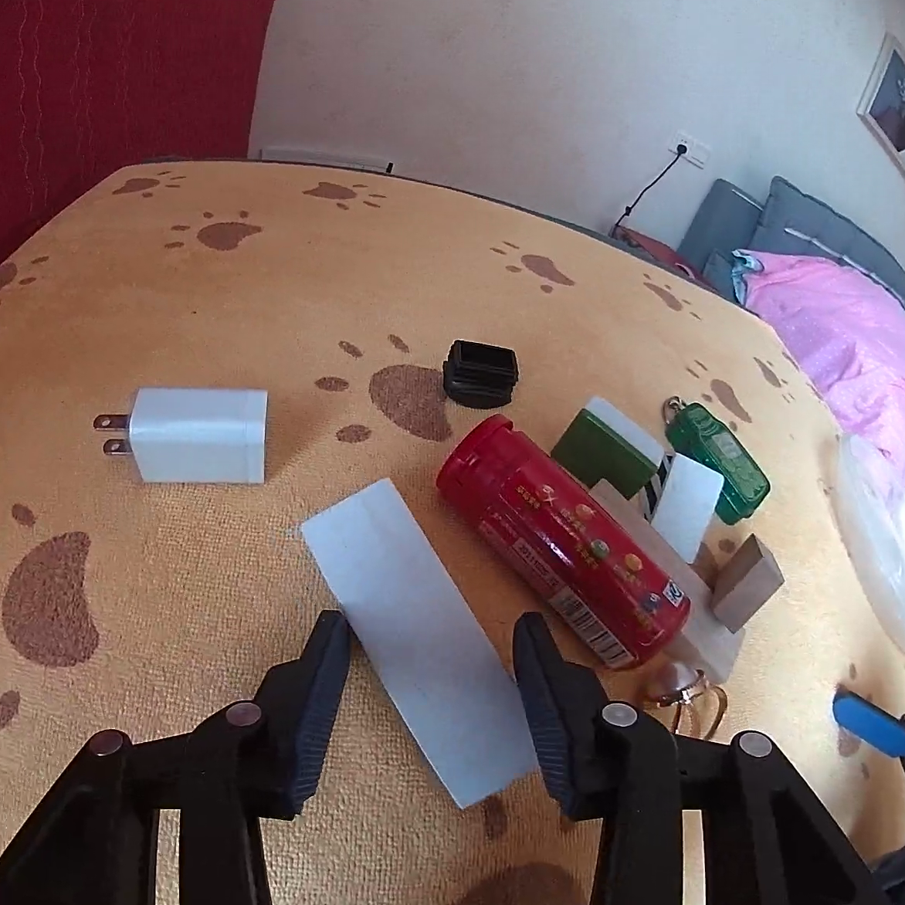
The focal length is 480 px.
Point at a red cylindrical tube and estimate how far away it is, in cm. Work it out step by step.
Location: (527, 507)
Endpoints: (526, 579), (600, 506)
Apparent size = √((600 - 526)² + (579 - 506)²) = 104 px
True size ≈ 3.3 cm
Distance = focal length · true size / apparent size = 480 · 3.3 / 104 = 15.2 cm
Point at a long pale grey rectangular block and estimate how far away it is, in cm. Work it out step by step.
Location: (446, 682)
Endpoints: (376, 671), (472, 614)
Apparent size = √((472 - 376)² + (671 - 614)²) = 112 px
True size ≈ 3.0 cm
Distance = focal length · true size / apparent size = 480 · 3.0 / 112 = 12.9 cm
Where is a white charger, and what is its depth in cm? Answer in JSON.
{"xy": [184, 434], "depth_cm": 12.4}
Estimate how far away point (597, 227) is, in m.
1.398
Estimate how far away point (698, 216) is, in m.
1.331
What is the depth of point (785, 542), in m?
0.221
